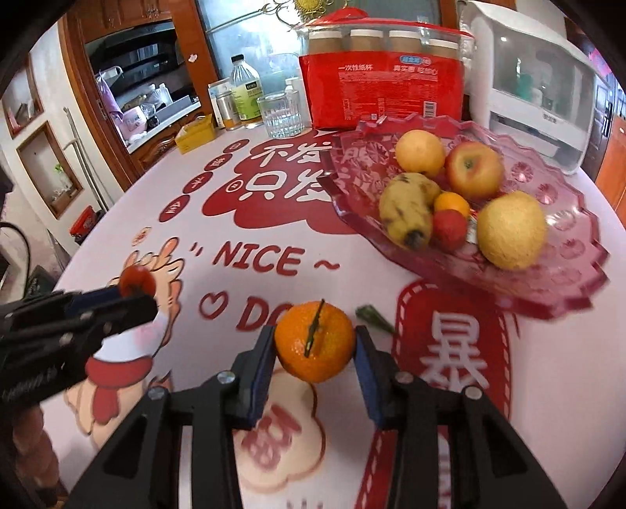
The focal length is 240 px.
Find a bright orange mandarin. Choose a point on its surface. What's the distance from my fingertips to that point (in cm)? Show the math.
Where the fingertips would meet: pixel (315, 335), depth ~ 12.9 cm
Bright orange mandarin: pixel (315, 346), depth ~ 9.8 cm
Forward = object depth - fingertip depth = 9.8 - 12.9 = -3.1 cm
Right of the fingertips ~ 0.0 cm
Down from the fingertips ~ -0.4 cm
Total distance = sqrt(forward**2 + right**2 + down**2) = sqrt((-3.1)**2 + 0.0**2 + (-0.4)**2) = 3.1 cm
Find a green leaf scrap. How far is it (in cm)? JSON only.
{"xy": [374, 315], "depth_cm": 16.6}
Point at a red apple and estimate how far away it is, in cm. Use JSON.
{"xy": [474, 169], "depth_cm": 17.4}
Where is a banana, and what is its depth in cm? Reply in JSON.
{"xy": [407, 209], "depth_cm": 12.1}
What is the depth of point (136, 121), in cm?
91.9
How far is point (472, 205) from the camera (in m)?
0.20
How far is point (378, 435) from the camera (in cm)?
11.5
